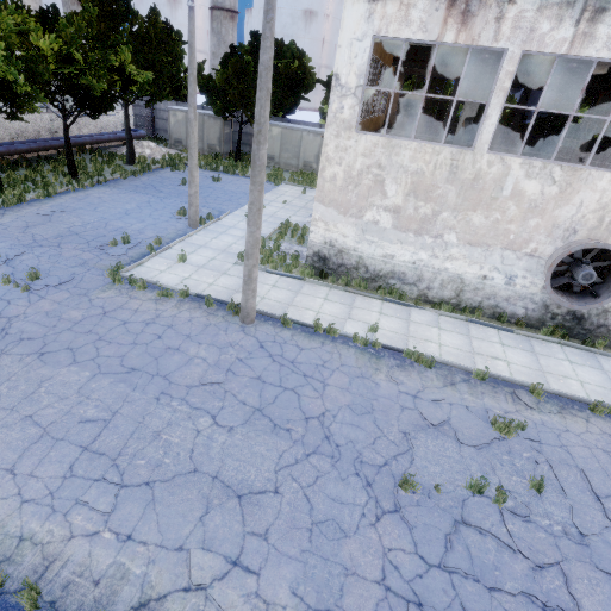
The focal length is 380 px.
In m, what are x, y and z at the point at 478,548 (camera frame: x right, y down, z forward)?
(2.98, 4.21, 6.75)

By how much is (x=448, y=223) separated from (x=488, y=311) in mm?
3646

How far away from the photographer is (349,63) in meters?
11.8

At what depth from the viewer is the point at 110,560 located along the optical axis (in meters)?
5.65

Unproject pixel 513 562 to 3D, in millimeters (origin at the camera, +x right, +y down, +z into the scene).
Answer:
(3486, 4320, 6567)

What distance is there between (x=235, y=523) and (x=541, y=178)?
1249 cm

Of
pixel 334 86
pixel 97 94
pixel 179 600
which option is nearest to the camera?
pixel 179 600

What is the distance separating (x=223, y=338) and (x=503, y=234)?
31.7 feet

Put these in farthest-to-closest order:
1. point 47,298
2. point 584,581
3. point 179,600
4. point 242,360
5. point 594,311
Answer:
point 594,311
point 47,298
point 242,360
point 584,581
point 179,600

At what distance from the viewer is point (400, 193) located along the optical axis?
1313 cm

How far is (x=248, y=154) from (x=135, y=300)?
27.7 metres

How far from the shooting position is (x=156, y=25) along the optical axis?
23.6 metres

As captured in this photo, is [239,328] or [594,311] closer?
[239,328]

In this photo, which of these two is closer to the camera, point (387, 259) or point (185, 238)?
point (387, 259)

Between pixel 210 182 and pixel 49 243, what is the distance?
44.0ft

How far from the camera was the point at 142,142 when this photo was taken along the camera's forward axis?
3100 centimetres

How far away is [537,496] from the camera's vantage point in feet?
25.9

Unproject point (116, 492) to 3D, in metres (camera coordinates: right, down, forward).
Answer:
(-3.33, 3.28, 6.52)

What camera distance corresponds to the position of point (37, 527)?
5.87 m

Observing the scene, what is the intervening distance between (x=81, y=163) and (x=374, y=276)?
858 inches

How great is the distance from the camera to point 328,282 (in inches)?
591

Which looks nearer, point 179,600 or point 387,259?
point 179,600

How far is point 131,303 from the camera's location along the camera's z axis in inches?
465
